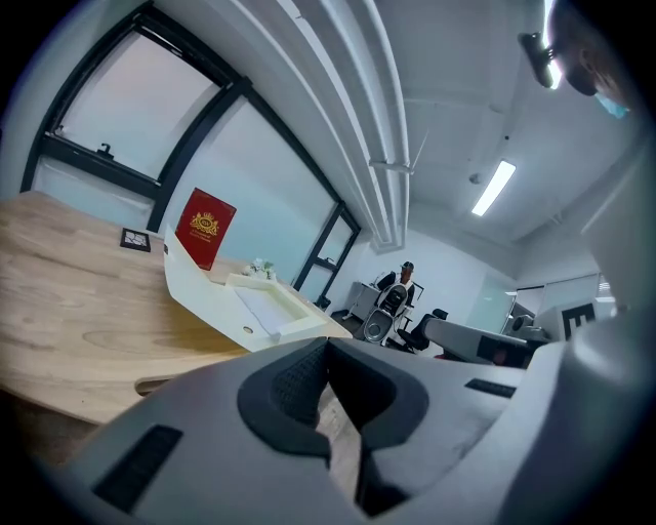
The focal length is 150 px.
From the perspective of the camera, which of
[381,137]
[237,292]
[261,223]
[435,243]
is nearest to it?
[237,292]

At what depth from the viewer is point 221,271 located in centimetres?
60.5

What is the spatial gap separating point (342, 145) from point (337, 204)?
0.874m

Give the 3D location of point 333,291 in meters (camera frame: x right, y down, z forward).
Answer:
(0.141, 0.527, 2.803)

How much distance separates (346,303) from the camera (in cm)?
337.6

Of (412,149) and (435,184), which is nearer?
(412,149)

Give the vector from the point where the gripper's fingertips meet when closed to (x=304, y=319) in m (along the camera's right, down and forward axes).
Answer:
(-0.075, 0.128, 0.369)

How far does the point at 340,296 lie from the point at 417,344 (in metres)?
1.661

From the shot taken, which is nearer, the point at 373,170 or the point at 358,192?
the point at 373,170

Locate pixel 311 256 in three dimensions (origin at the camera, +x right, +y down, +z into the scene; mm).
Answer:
(-197, -81, 2049)

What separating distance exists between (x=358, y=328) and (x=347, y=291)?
78.9cm

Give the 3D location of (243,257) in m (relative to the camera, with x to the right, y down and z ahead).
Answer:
(-0.744, -0.046, 1.306)

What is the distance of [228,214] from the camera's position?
1.700ft

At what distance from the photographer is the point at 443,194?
2.568 m

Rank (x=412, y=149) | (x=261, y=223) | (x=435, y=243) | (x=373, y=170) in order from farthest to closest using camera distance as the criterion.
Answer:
(x=435, y=243)
(x=412, y=149)
(x=373, y=170)
(x=261, y=223)

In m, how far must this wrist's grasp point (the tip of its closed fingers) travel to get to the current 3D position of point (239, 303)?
0.470

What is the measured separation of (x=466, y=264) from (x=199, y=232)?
13.513ft

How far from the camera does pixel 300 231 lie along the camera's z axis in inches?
68.91

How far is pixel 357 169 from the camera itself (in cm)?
153.1

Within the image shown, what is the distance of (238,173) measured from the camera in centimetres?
95.7

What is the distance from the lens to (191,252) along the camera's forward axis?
474 mm

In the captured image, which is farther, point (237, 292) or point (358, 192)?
point (358, 192)

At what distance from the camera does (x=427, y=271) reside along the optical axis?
9.790 ft

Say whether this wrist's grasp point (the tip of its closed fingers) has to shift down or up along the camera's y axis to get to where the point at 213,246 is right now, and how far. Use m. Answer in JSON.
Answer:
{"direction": "up", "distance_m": 0.117}

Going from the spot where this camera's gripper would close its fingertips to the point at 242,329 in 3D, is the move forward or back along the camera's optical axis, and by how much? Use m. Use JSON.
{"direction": "forward", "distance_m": 0.245}

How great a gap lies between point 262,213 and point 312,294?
1644 millimetres

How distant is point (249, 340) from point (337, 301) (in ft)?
8.726
